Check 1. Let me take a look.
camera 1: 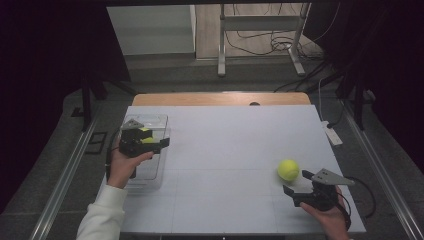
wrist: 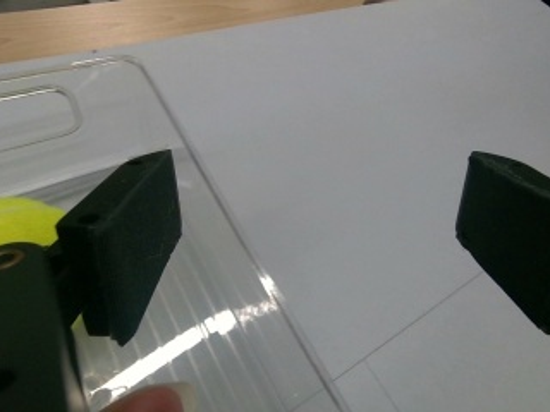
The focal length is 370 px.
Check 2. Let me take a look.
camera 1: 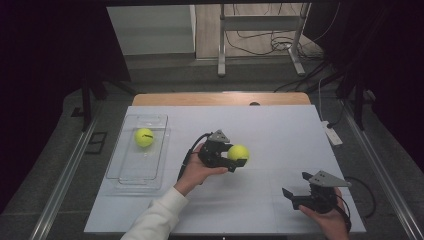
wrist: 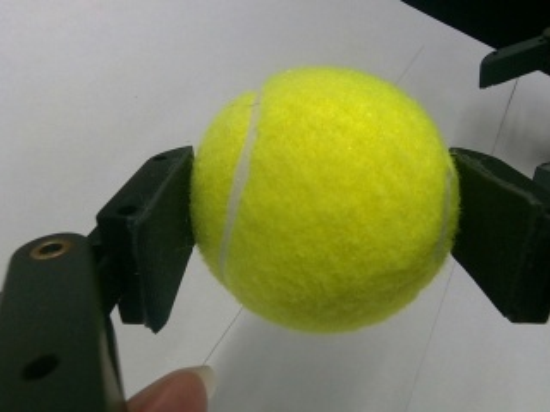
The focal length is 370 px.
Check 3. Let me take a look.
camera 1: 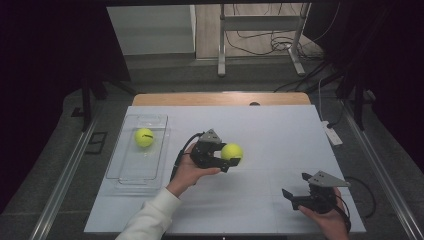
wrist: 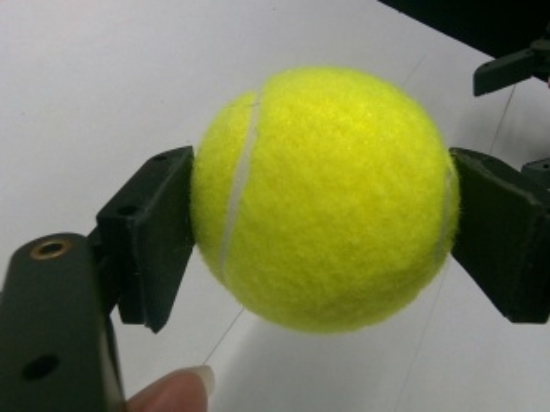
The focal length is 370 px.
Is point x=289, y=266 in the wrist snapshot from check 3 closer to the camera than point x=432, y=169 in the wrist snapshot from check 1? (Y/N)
Y.
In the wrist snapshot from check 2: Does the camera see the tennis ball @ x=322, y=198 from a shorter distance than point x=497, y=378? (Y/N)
Y.
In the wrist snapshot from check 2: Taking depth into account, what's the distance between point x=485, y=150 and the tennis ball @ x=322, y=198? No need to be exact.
0.27 m.
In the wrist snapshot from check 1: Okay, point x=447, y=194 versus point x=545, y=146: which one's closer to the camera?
Point x=447, y=194.
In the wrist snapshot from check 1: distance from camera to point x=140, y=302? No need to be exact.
0.08 m.
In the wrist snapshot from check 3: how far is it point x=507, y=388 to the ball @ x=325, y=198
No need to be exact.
0.20 m.
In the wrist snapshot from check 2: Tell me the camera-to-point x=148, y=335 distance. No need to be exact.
0.17 m.
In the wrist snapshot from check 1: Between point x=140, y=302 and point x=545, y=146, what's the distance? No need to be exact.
0.39 m.
